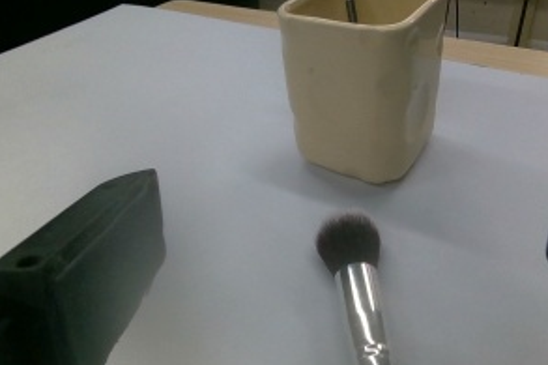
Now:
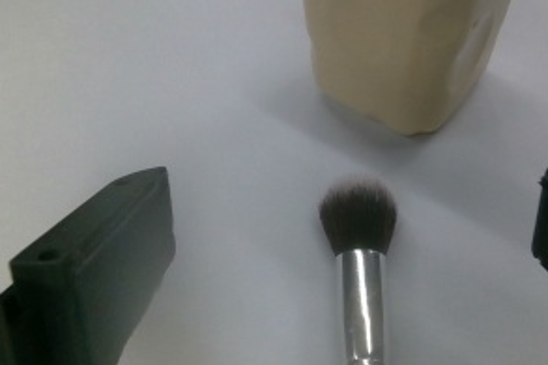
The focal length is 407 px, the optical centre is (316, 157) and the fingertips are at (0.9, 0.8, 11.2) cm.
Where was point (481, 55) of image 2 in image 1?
[426, 115]
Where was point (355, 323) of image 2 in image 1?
[358, 319]
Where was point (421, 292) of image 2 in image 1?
[410, 298]
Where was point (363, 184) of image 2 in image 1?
[350, 213]
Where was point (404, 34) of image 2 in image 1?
[366, 96]
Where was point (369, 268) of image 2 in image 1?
[364, 276]
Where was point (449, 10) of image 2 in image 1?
[395, 75]
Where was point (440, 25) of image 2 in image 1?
[390, 86]
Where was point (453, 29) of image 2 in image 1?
[400, 88]
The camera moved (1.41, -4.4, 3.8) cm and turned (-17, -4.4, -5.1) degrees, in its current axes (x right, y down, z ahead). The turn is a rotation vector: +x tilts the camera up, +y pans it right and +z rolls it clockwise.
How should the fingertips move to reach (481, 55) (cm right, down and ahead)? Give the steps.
In image 1: (426, 115)
Lens distortion: small
Without the rotation = (426, 115) rotated by (17, 4.4, 5.1) degrees = (480, -5)
Shift in y = -5 - 55 = -60 px
Pixels from centre = -5 - 157 = -162 px
Depth = (focal length * move down - pixels from centre * move ahead) / shift = (407 * (-4.4) - (-162) * 3.8) / (-60) = (-1790.8 - (-615.6)) / (-60) = -1175.2 / (-60) = 19.6 cm
Right of the camera = (x - centre x) * depth / focal length = (481 - 316) * 19.6 / 407 = 7.9 cm
Down from the camera = (y - centre y) * depth / focal length = (55 - 157) * 19.6 / 407 = -4.9 cm
From the fingertips = (right, down, depth) - fingertips = (7.9, -4.9, 19.6) - (0.9, 0.8, 11.2) = (7.0, -5.7, 8.4) cm
If I closed now, would that point be between the fingertips? no
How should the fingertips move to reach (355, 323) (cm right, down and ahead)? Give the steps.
In image 1: (358, 319)
Lens distortion: small
Without the rotation = (358, 319) rotated by (17, 4.4, 5.1) degrees = (377, 196)
Shift in y = 196 - 323 = -127 px
Pixels from centre = 196 - 157 = 39 px
Depth = (focal length * move down - pixels from centre * move ahead) / shift = (407 * (-4.4) - 39 * 3.8) / (-127) = (-1790.8 - 148.2) / (-127) = -1939 / (-127) = 15.3 cm
Right of the camera = (x - centre x) * depth / focal length = (355 - 316) * 15.3 / 407 = 1.5 cm
Down from the camera = (y - centre y) * depth / focal length = (323 - 157) * 15.3 / 407 = 6.2 cm
From the fingertips = (right, down, depth) - fingertips = (1.5, 6.2, 15.3) - (0.9, 0.8, 11.2) = (0.6, 5.4, 4.1) cm
If I closed now, would that point be between the fingertips? no
